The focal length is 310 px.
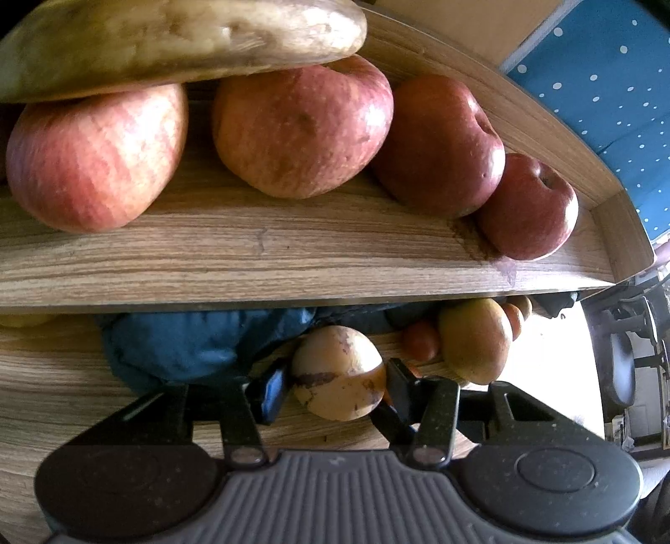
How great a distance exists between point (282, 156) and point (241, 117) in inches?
0.86

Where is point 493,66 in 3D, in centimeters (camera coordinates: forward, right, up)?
(13.8, 9.8, 13.8)

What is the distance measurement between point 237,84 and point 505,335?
0.704ft

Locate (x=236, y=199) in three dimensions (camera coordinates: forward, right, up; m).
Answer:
(0.124, -0.042, 0.038)

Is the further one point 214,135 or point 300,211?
point 300,211

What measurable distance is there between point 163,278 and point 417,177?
0.12 m

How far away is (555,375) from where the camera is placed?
0.915 feet

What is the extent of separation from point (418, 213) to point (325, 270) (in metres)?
0.07

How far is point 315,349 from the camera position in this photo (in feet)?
0.47

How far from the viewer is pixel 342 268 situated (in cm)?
13.5

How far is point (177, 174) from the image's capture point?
11.6 cm

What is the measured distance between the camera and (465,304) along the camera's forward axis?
0.20 metres

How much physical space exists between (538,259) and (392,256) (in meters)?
0.15

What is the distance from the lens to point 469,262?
171 millimetres

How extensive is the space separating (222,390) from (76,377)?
114mm

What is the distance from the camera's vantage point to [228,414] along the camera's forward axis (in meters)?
0.08

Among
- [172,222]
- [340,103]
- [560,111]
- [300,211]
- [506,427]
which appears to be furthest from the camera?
[560,111]

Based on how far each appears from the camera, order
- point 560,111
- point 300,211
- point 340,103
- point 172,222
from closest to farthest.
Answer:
point 340,103
point 172,222
point 300,211
point 560,111

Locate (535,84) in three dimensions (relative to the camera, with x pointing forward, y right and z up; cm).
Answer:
(14.7, 13.9, 14.2)

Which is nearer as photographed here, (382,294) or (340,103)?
(340,103)

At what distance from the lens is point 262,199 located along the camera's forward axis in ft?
0.42

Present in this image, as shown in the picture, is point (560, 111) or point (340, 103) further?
point (560, 111)

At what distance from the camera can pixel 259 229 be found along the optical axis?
124 mm
